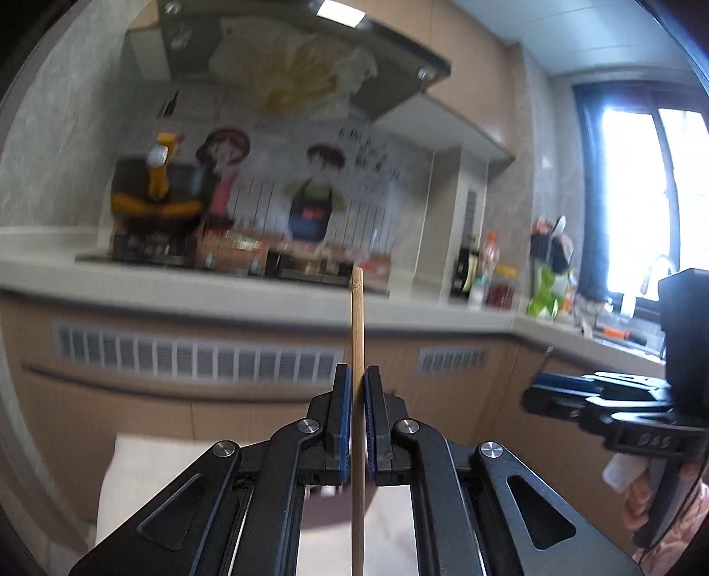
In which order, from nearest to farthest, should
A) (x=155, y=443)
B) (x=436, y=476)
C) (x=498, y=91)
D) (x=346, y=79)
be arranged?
(x=436, y=476), (x=155, y=443), (x=346, y=79), (x=498, y=91)

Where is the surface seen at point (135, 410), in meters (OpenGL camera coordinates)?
(-0.411, -0.206, -0.354)

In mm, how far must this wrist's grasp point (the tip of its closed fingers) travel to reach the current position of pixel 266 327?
350

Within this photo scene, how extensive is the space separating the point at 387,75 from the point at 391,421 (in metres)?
0.95

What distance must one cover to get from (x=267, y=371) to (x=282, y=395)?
0.06 metres

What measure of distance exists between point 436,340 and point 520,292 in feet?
1.90

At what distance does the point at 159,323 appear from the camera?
14.13 inches

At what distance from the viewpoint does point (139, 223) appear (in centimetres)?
44.7

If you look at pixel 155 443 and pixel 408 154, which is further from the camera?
pixel 408 154

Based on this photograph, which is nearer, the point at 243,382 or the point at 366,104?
the point at 243,382

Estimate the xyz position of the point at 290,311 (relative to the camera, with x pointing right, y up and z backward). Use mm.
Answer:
(-105, -18, -435)

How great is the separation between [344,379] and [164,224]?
59.3 centimetres

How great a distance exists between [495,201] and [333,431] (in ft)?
4.16

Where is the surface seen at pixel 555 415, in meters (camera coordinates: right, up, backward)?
(0.120, -0.069, -0.120)

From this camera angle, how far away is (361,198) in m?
1.07

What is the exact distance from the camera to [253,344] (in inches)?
17.34

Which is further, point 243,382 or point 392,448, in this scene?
point 243,382

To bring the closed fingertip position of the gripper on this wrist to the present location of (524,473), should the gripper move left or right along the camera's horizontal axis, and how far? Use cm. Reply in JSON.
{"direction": "right", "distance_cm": 4.8}

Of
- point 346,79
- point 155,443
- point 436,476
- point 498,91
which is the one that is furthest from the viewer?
point 498,91

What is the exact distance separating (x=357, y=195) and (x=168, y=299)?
34.79 inches

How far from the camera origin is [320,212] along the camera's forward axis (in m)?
1.01

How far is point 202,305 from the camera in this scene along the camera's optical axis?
36.8cm

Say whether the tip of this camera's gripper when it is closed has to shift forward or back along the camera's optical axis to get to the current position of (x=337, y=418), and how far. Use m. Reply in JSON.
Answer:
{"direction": "back", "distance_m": 0.042}

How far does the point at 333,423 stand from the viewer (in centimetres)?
8.6

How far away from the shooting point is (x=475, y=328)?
650 millimetres

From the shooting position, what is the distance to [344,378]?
0.372ft

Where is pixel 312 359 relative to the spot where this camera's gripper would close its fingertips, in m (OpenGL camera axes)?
(-0.081, -0.076, -0.364)
